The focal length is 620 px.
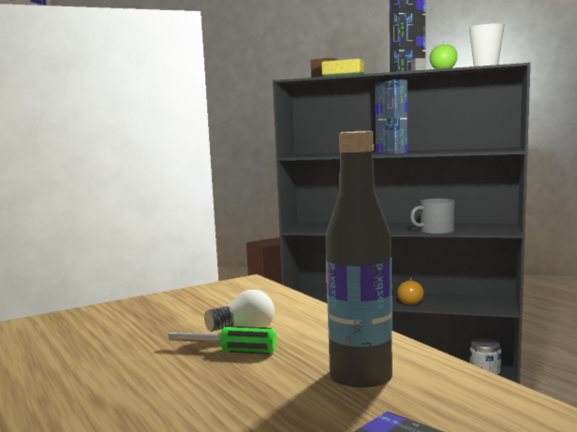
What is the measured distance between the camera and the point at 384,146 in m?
1.71

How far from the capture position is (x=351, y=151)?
1.794 ft

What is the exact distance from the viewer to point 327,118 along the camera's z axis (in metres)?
1.84

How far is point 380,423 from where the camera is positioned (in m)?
0.45

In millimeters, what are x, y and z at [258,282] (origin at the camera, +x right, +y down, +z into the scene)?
(-45, 102, 942)

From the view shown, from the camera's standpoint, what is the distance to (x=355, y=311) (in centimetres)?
55.4

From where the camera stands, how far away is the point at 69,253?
3.341ft

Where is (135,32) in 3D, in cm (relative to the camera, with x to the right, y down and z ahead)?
(-25.5, -30.6, 103.4)

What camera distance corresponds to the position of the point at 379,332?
561mm

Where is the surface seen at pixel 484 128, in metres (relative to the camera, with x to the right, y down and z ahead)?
(0.536, -0.239, 1.725)

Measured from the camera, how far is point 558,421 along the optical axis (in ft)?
1.61

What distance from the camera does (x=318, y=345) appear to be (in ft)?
2.21
